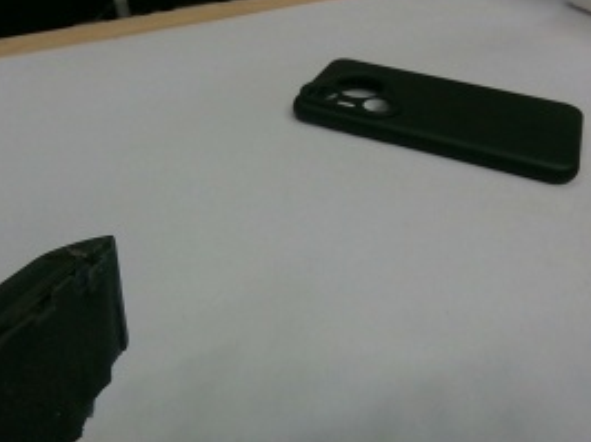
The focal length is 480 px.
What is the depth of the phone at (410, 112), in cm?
27.5
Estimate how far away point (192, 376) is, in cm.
17.1
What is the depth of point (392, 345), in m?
0.182
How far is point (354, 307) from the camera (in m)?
0.194
